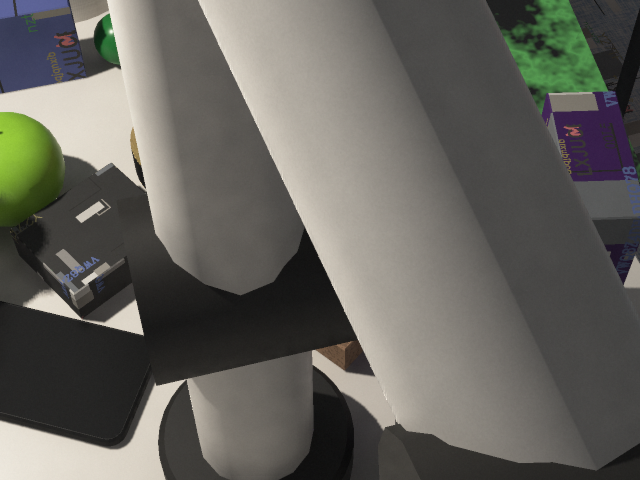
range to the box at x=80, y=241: 74 cm
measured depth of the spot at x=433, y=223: 26 cm
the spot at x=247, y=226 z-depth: 44 cm
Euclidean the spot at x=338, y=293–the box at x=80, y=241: 48 cm
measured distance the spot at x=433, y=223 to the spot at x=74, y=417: 48 cm
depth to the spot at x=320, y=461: 64 cm
